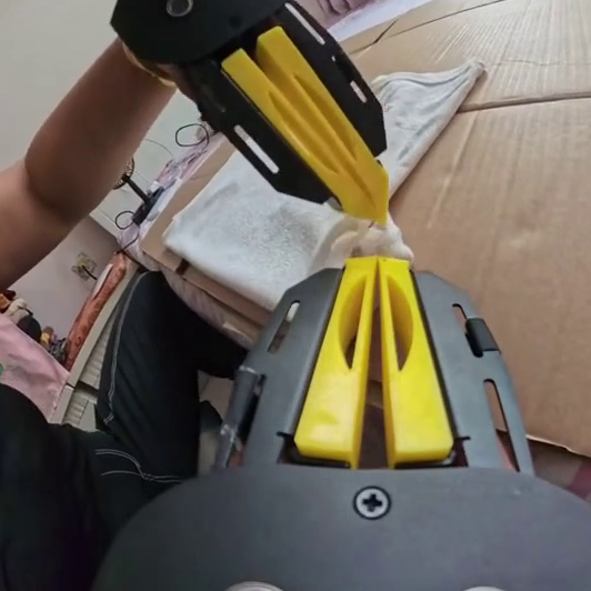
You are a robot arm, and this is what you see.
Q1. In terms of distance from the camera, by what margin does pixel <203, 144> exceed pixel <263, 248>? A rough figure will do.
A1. 984 mm

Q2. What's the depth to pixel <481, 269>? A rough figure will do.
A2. 164 mm

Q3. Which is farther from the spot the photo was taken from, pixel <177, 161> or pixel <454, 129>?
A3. pixel <177, 161>

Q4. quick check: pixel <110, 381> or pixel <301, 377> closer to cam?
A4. pixel <301, 377>

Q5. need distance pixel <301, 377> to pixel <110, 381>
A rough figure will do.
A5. 727 mm

